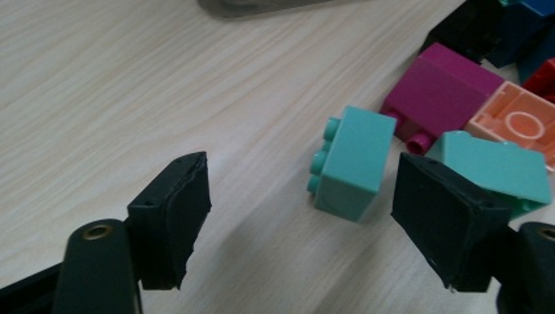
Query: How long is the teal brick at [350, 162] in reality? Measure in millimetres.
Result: 43 millimetres
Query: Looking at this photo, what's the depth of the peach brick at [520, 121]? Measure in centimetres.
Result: 11.5 centimetres
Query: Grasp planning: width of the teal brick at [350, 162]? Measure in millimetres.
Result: 24 millimetres
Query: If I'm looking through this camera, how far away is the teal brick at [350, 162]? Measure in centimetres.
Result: 9.9 centimetres
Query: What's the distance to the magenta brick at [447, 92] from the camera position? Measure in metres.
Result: 0.115 metres
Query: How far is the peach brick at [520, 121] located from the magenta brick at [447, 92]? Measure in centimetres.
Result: 3.2 centimetres
